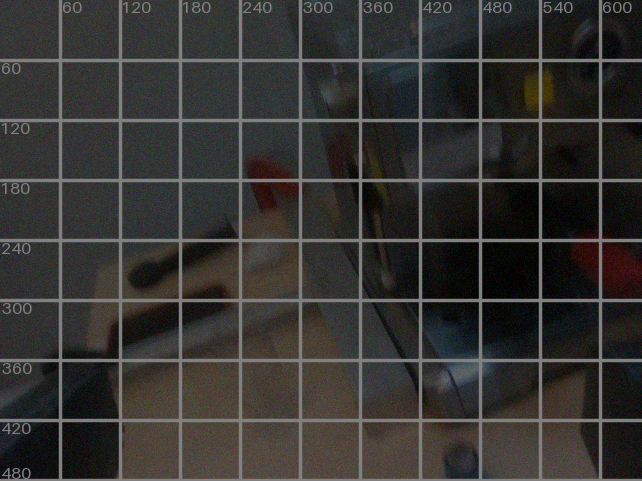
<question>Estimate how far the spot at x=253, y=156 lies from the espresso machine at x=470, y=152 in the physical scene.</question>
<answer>roughly 59.4 cm</answer>
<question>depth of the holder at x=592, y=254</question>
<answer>roughly 37.5 cm</answer>
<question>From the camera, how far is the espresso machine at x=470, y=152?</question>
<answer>roughly 40.6 cm</answer>
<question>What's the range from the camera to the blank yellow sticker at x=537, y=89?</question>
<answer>roughly 39.1 cm</answer>
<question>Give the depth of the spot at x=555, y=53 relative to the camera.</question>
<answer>roughly 38.5 cm</answer>
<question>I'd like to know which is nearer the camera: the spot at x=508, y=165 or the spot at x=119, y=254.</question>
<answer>the spot at x=508, y=165</answer>
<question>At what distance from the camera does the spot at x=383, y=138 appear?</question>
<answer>roughly 38.6 cm</answer>
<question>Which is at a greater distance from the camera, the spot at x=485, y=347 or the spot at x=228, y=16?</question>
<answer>the spot at x=228, y=16</answer>
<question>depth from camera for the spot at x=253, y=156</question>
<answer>roughly 95.4 cm</answer>
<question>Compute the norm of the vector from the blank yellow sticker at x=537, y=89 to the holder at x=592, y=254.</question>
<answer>roughly 11.0 cm</answer>
